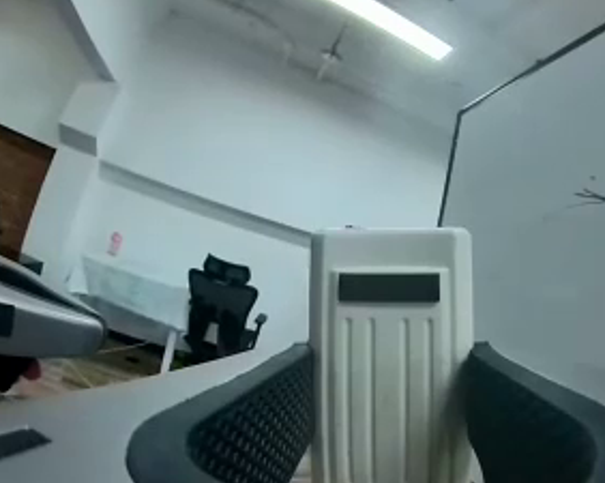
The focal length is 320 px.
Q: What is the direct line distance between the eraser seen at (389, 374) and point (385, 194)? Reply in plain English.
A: The 3D distance between the eraser seen at (389, 374) and point (385, 194) comes to 3.28 m.
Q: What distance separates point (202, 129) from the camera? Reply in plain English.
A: By my estimate, point (202, 129) is 3.02 m from the camera.
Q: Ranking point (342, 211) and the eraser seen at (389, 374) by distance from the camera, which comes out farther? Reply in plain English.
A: Checking point (342, 211) against the eraser seen at (389, 374), the farther from the camera turns out to be point (342, 211).
